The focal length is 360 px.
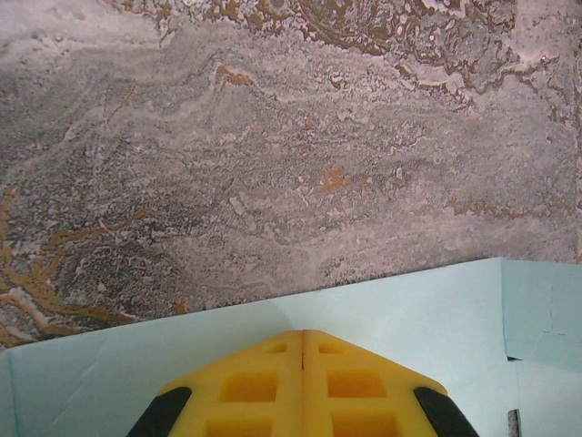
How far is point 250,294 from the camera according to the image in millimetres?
92

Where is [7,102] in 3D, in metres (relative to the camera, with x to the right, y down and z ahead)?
(-0.059, -0.024, 0.073)

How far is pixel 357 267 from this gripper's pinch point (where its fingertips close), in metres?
0.030

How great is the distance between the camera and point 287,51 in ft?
0.324

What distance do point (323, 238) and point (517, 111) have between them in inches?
3.90

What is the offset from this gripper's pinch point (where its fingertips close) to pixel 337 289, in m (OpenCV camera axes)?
(0.011, -0.015, 0.009)

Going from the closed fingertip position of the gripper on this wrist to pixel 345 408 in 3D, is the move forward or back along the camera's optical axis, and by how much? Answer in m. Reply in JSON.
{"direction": "back", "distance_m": 0.036}

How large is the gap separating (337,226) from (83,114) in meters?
0.069

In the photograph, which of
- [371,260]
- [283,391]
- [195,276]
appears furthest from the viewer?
[371,260]

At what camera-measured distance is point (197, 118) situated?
8.8 cm

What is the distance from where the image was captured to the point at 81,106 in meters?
0.078

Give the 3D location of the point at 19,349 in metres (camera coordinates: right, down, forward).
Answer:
(-0.057, 0.027, 0.072)

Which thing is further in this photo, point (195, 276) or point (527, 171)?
point (527, 171)

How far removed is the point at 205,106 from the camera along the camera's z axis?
8.9 centimetres

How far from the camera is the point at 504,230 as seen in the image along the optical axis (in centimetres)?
13.3

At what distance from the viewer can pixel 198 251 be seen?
3.44 inches

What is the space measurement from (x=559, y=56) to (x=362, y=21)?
101 mm

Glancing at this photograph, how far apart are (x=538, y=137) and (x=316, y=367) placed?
0.440 ft

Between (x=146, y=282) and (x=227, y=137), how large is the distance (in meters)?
0.040

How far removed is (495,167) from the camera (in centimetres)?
13.2

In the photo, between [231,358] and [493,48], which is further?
[493,48]

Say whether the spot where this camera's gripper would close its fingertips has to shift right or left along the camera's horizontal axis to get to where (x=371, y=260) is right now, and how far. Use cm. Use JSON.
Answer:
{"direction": "right", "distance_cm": 2.2}

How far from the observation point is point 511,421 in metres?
0.130

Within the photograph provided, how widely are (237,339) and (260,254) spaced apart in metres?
0.022

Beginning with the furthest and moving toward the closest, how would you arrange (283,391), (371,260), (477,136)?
1. (477,136)
2. (371,260)
3. (283,391)

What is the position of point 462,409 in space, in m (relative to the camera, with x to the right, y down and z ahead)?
(0.057, 0.064, 0.120)
